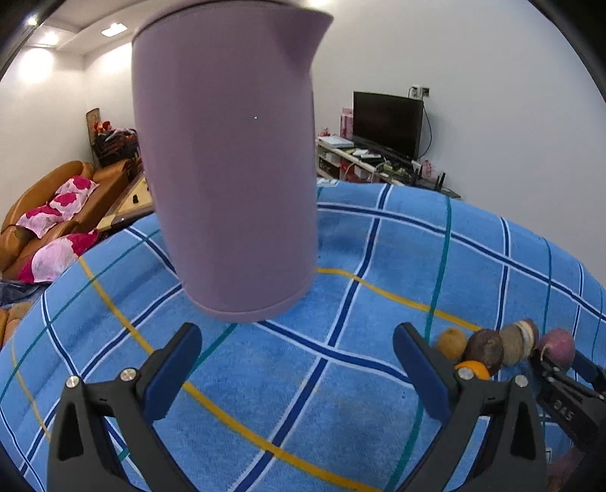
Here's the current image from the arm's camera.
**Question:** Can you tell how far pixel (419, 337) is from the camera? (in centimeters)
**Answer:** 8.9 cm.

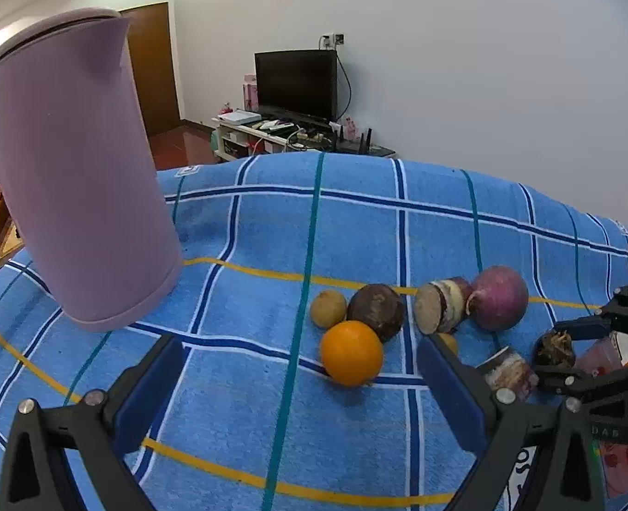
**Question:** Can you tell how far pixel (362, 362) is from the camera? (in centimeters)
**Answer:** 14.8 cm.

